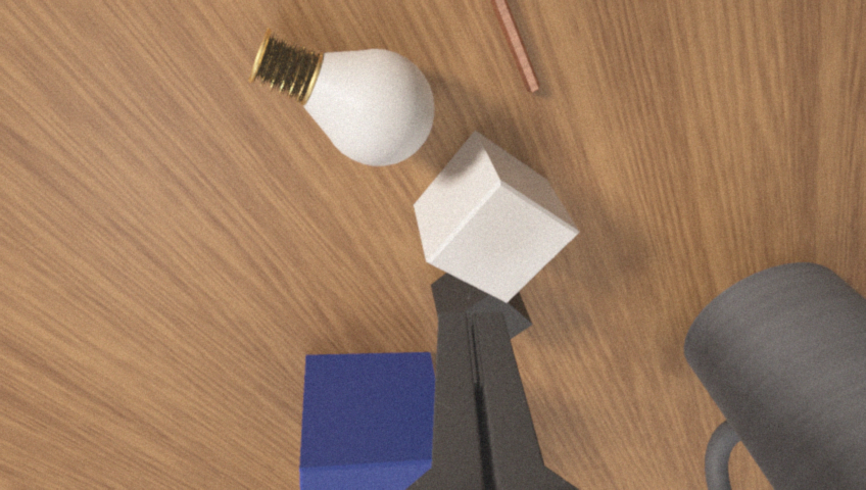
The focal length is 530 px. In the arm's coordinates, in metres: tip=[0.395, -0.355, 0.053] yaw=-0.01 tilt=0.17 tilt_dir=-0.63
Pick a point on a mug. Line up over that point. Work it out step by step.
Mug: at (786, 377)
Where the gripper would land: (449, 271)
Offset right in the picture ≈ 0.122 m
Offset up in the picture ≈ -0.055 m
Picture right, in the arm's axes = (cos(yaw), sin(yaw)) = (cos(-0.01), sin(-0.01)) = (1.000, -0.010)
Picture up, in the arm's axes = (-sin(yaw), cos(yaw)) = (0.010, 1.000)
Move = offset right · picture right + offset up · picture up = 0.122 · (1.000, -0.010) + (-0.055) · (0.010, 1.000) = (0.121, -0.056) m
New position = tip + move = (0.395, -0.355) + (0.121, -0.056) = (0.516, -0.411) m
Length of the move = √(0.121² + (-0.056)²) = 0.133 m
Lined up before moving (within 0.02 m)? 0.133 ≥ 0.02, so no
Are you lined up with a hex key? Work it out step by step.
Hex key: at (516, 44)
Where the gripper would land: (449, 271)
Offset right in the picture ≈ 0.022 m
Offset up in the picture ≈ 0.054 m
Picture right, in the arm's axes = (cos(yaw), sin(yaw)) = (cos(-0.01), sin(-0.01)) = (1.000, -0.010)
Picture up, in the arm's axes = (-sin(yaw), cos(yaw)) = (0.010, 1.000)
Move = offset right · picture right + offset up · picture up = 0.022 · (1.000, -0.010) + 0.054 · (0.010, 1.000) = (0.023, 0.054) m
New position = tip + move = (0.395, -0.355) + (0.023, 0.054) = (0.418, -0.301) m
Length of the move = √(0.023² + 0.054²) = 0.059 m
Lined up (within 0.02 m)? 0.059 ≥ 0.02, so no
